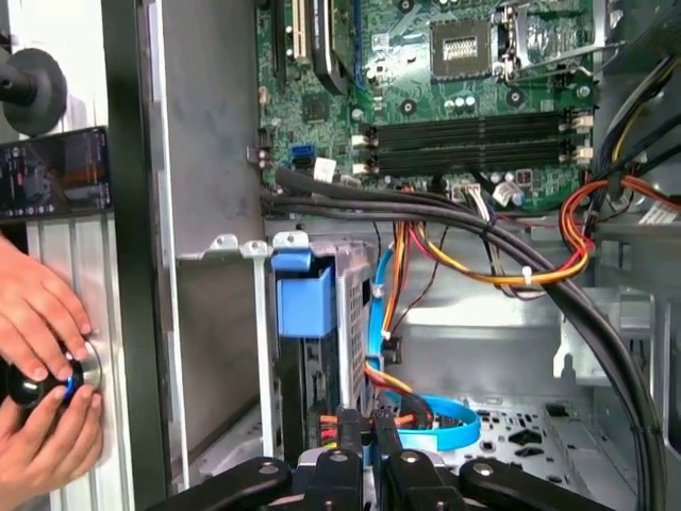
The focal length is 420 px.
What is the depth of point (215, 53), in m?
0.29
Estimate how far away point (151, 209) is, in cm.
19.6
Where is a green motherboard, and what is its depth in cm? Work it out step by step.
Pixel: (421, 64)
Edge pixels: (260, 105), (593, 105)
Span in the image = 593 − 260 = 333 px
Real span ≈ 24.6 cm
Depth = focal length × real span ÷ span in the image = 420 × 24.6 ÷ 333 = 31.0 cm
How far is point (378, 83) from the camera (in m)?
0.32
